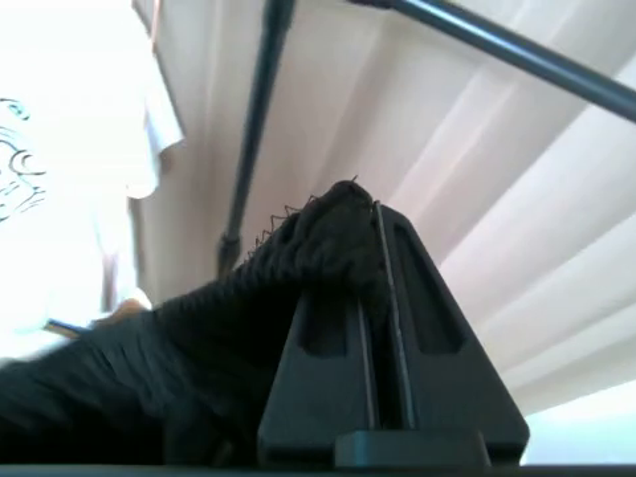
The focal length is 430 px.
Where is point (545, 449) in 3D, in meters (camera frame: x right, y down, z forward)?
(0.662, 0.616, 1.227)

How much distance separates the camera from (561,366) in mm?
1060

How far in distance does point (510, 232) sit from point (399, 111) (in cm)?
30.1

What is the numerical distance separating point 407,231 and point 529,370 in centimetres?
119.2

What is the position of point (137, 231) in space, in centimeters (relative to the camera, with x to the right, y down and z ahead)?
(-36.9, -1.6, 88.6)

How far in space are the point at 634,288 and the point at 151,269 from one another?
107.2 centimetres

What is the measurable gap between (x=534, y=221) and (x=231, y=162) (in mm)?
544

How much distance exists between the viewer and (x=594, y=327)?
35.33 inches

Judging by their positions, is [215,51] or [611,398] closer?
[215,51]

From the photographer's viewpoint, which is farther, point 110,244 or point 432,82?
point 110,244

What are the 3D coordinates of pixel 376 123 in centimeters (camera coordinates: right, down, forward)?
(8.9, -17.5, 65.2)

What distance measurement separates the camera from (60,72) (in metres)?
0.522

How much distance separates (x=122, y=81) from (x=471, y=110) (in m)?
0.465

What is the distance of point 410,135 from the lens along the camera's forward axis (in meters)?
0.640

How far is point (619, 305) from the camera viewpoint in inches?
32.19

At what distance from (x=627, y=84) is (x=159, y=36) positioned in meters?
0.610

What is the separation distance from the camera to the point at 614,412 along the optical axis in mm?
1041

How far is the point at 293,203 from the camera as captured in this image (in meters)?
0.857

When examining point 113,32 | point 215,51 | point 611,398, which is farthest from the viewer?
point 611,398

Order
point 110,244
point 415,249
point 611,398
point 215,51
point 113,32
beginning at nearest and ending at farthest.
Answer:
point 415,249 < point 113,32 < point 215,51 < point 110,244 < point 611,398

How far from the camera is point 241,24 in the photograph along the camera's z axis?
0.583 m

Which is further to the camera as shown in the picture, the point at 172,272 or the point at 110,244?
the point at 172,272

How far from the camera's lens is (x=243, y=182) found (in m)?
0.458
